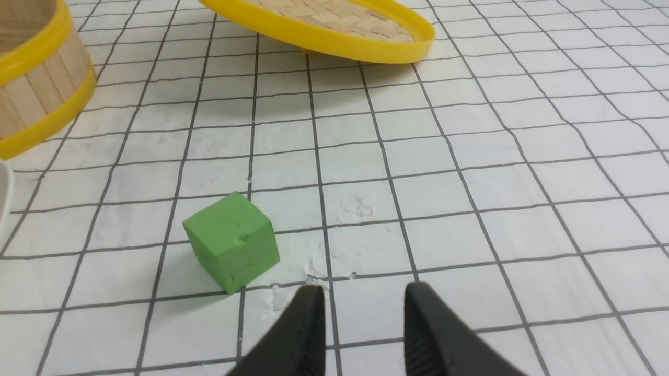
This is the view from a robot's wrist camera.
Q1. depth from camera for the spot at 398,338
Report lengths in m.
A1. 0.233 meters

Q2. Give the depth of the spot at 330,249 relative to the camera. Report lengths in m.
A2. 0.276 meters

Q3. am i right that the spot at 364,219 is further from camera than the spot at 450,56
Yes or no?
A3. no

